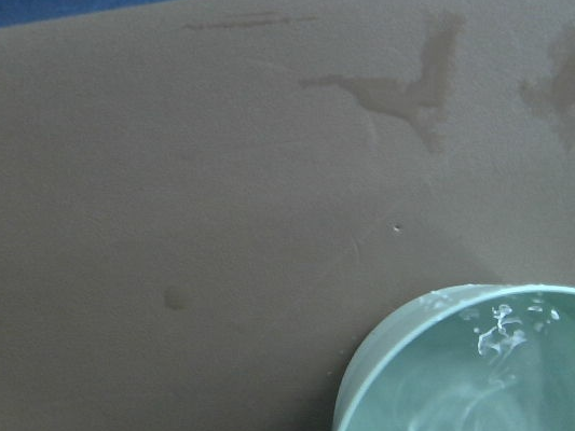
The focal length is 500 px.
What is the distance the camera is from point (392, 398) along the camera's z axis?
0.178 meters

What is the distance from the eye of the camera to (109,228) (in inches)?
6.72

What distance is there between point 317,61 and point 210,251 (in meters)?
0.075

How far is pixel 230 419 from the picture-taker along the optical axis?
0.181 meters

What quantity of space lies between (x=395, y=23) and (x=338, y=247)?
8.1cm

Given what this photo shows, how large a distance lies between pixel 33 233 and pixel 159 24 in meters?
0.081

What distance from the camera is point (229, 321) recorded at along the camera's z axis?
6.99 inches

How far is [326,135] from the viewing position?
0.572ft

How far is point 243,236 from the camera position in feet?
0.574

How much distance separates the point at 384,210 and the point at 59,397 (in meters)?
0.130

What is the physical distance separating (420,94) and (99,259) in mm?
125

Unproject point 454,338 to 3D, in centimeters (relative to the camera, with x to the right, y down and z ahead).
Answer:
(6.0, 4.4, 17.8)

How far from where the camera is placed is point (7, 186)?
0.546ft

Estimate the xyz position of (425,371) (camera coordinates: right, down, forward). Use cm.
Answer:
(4.9, 5.6, 17.9)

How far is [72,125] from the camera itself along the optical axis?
0.167 metres

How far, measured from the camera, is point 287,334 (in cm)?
18.0

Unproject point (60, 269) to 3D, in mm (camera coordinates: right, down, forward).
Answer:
(-76, 18, 171)

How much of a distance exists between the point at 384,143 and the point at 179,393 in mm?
114
